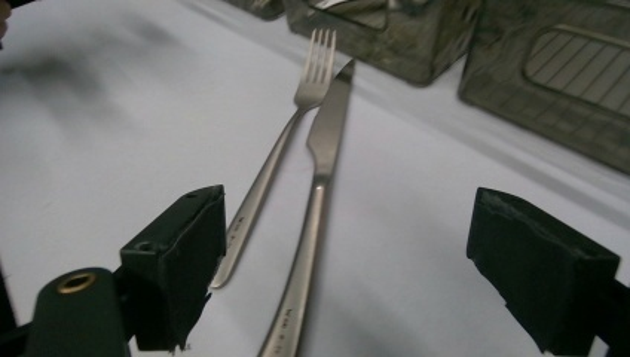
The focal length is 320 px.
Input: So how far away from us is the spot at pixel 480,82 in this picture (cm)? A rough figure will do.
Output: Around 19 cm.
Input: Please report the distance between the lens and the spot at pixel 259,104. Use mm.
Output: Around 238 mm.
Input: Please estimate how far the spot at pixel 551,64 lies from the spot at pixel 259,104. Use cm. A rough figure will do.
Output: Around 21 cm.
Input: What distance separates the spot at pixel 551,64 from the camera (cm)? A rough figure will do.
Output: Around 22 cm.
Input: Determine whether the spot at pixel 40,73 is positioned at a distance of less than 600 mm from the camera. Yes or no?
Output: Yes.
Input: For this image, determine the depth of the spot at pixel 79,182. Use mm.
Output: Around 215 mm.
